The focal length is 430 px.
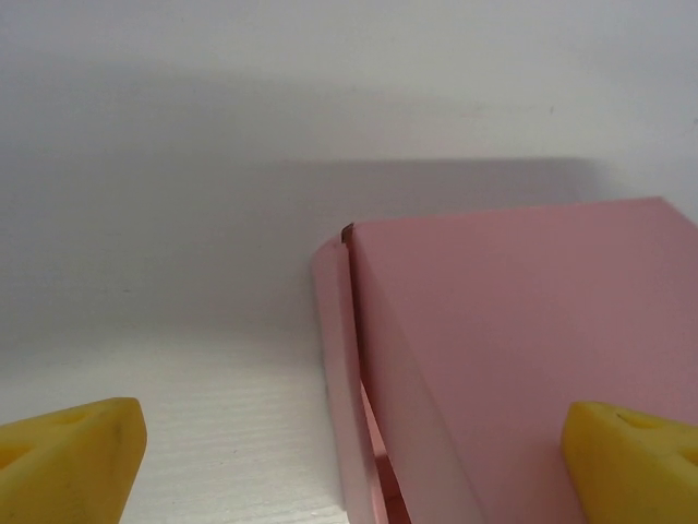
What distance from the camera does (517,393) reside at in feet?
0.344

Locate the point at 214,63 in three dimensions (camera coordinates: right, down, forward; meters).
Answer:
(-0.051, -0.077, 0.164)

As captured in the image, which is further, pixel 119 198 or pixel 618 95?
pixel 618 95

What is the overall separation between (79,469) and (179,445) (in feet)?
0.253

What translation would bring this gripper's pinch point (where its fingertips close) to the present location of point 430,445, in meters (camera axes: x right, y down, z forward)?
(0.019, 0.012, 0.014)

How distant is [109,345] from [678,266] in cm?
19.3

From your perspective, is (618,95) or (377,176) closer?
(377,176)

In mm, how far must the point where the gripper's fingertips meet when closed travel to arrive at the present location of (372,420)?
69

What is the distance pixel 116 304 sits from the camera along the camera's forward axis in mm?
145

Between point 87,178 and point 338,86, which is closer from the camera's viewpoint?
point 87,178

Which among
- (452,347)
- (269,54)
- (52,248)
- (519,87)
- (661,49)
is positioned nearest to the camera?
(452,347)

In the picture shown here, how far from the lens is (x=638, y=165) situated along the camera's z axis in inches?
9.19

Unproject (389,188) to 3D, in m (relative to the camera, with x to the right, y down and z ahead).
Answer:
(0.019, -0.031, 0.183)

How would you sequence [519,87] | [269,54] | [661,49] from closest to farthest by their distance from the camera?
[269,54] < [519,87] < [661,49]

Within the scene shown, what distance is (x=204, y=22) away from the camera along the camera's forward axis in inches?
6.49

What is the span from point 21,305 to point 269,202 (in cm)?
8.9

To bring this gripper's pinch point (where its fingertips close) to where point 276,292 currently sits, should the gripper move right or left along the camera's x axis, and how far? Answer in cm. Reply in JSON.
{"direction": "left", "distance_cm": 2.8}

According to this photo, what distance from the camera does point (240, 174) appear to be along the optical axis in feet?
0.535

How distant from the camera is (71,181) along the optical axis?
0.144 metres

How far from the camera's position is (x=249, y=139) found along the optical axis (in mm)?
166

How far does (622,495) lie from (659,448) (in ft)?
0.040

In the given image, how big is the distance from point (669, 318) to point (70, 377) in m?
0.188

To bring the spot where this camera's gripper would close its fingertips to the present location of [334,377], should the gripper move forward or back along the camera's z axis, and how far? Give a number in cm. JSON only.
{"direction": "forward", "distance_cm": 6.4}

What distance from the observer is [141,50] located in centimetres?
15.6

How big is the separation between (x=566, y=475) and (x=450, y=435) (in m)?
0.026

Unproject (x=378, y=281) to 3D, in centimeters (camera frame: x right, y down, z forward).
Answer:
(1.0, 0.6, 12.6)

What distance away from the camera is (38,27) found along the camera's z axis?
0.480ft
